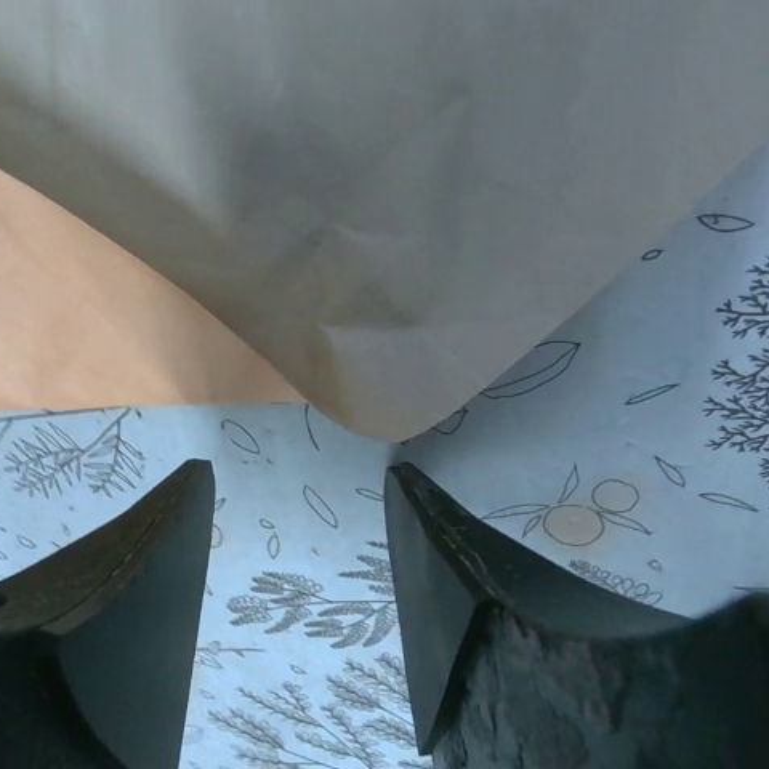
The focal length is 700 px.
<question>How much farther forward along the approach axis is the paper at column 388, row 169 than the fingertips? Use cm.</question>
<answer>2.8</answer>
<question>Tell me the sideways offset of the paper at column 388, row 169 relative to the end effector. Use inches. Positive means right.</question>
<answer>0.6</answer>
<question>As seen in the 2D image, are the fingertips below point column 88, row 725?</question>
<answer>no</answer>
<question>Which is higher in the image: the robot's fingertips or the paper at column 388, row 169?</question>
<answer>the paper at column 388, row 169</answer>
